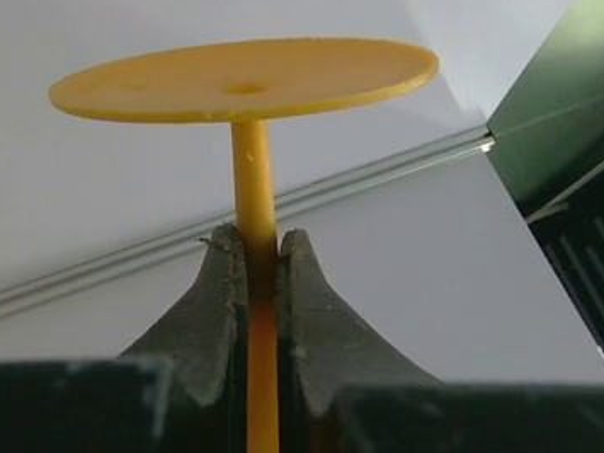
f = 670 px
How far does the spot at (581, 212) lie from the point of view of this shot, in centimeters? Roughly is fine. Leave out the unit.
290
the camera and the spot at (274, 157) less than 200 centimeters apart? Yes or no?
Yes
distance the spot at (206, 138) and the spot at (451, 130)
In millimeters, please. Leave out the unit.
445
